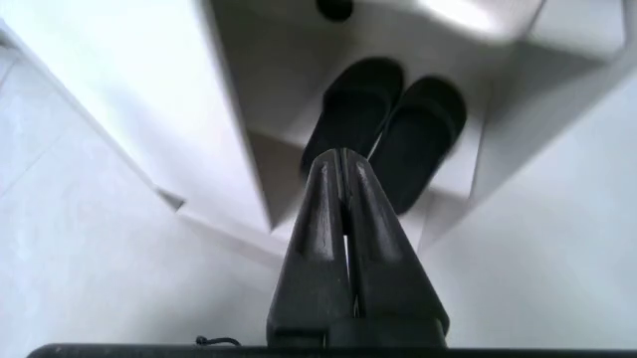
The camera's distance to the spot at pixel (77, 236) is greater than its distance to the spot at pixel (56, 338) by 10.8 cm.
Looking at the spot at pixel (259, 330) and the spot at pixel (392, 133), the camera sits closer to the spot at pixel (392, 133).
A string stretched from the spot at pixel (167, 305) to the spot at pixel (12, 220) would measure 49.0 cm.
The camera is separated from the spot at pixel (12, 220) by 79.4 cm.
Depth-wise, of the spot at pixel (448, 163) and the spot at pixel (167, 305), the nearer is the spot at pixel (448, 163).
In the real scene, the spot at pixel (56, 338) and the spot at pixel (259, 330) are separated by 42.0 cm, point to point.
